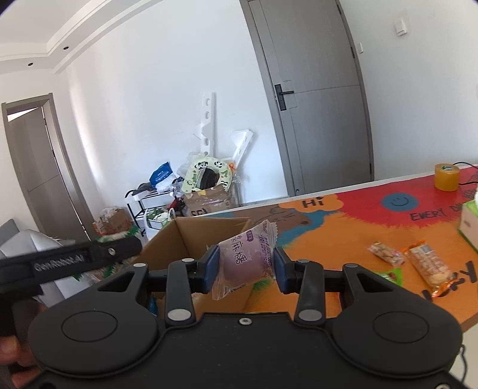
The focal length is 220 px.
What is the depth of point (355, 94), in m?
1.630
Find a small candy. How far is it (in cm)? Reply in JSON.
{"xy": [390, 255], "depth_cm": 28.3}
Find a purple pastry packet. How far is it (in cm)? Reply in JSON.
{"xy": [246, 254], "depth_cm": 13.1}
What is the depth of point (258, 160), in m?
1.981
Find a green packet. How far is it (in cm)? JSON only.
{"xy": [397, 277], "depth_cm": 23.8}
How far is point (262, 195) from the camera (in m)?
2.114
